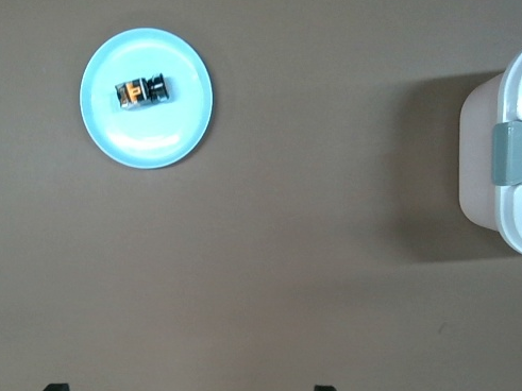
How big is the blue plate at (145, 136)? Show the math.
Real size ≈ 18.6 cm
Edges: (146, 28), (146, 168)
Apparent size = 168 - 28 = 140 px
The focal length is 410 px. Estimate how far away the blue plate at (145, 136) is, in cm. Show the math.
Depth = focal length * real size / apparent size = 410 * 18.6 / 140 = 54.5 cm
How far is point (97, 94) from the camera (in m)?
0.58
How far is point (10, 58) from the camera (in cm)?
58.3
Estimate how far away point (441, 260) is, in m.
0.60
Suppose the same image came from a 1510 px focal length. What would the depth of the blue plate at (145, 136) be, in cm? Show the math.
Depth = focal length * real size / apparent size = 1510 * 18.6 / 140 = 200.6 cm
